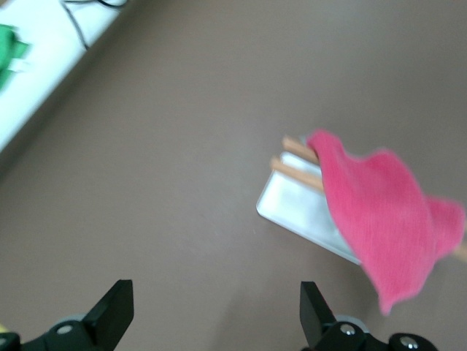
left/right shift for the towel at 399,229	right: 16.2 cm
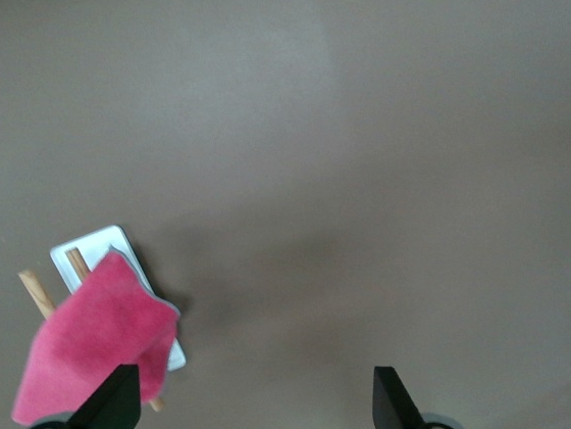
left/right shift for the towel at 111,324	left: 20.2 cm
